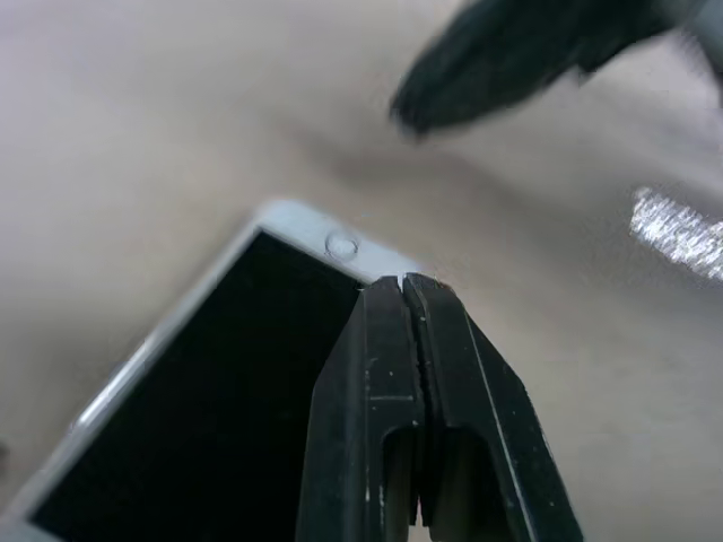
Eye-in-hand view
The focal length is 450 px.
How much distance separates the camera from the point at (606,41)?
5.4 inches
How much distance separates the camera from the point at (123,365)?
4.4 inches
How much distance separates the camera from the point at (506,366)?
2.6 inches
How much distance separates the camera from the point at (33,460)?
3.7 inches
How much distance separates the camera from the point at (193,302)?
5.0 inches
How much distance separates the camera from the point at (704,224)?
8.6 inches
